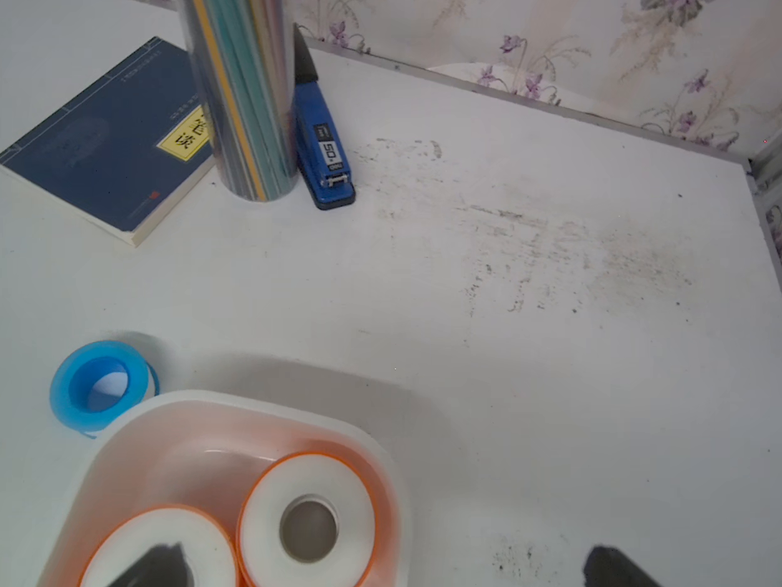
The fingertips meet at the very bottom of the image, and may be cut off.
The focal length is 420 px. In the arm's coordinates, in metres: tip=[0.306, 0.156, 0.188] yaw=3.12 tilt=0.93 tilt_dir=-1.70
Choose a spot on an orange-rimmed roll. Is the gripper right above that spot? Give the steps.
Orange-rimmed roll: pixel (178, 524)
Going straight down, the gripper lands at: (339, 562)
Gap right in the picture ≈ -0.079 m
Gap up in the picture ≈ 0.015 m
Picture right, in the arm's axes = (cos(yaw), sin(yaw)) = (cos(3.12), sin(3.12)) = (-1.000, 0.022)
Picture up, in the arm's axes = (-sin(yaw), cos(yaw)) = (-0.022, -1.000)
Move = gap right * picture right + gap up * picture up = -0.079 * (-1.000, 0.022) + 0.015 * (-0.022, -1.000) = (0.079, -0.017) m
Goal = tip + move = (0.306, 0.156) + (0.079, -0.017) = (0.385, 0.139) m
Distance to move = sqrt(0.079^2 + (-0.017)^2) = 0.081 m
Lined up (within 0.02 m)? 0.081 >= 0.02, so no
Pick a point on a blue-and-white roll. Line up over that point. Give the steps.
Blue-and-white roll: pixel (106, 378)
Going straight down, the gripper lands at: (339, 562)
Gap right in the picture ≈ -0.156 m
Gap up in the picture ≈ 0.100 m
Picture right, in the arm's axes = (cos(yaw), sin(yaw)) = (cos(3.12), sin(3.12)) = (-1.000, 0.022)
Picture up, in the arm's axes = (-sin(yaw), cos(yaw)) = (-0.022, -1.000)
Move = gap right * picture right + gap up * picture up = -0.156 * (-1.000, 0.022) + 0.100 * (-0.022, -1.000) = (0.154, -0.103) m
Goal = tip + move = (0.306, 0.156) + (0.154, -0.103) = (0.460, 0.053) m
Distance to move = sqrt(0.154^2 + (-0.103)^2) = 0.185 m
Already lined up (within 0.02 m)? 0.185 >= 0.02, so no
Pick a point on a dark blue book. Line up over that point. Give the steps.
Dark blue book: pixel (119, 152)
Going straight down, the gripper lands at: (339, 562)
Gap right in the picture ≈ -0.190 m
Gap up in the picture ≈ 0.276 m
Picture right, in the arm's axes = (cos(yaw), sin(yaw)) = (cos(3.12), sin(3.12)) = (-1.000, 0.022)
Picture up, in the arm's axes = (-sin(yaw), cos(yaw)) = (-0.022, -1.000)
Move = gap right * picture right + gap up * picture up = -0.190 * (-1.000, 0.022) + 0.276 * (-0.022, -1.000) = (0.184, -0.280) m
Goal = tip + move = (0.306, 0.156) + (0.184, -0.280) = (0.490, -0.124) m
Distance to move = sqrt(0.184^2 + (-0.280)^2) = 0.335 m
Already lined up (within 0.02 m)? 0.335 >= 0.02, so no
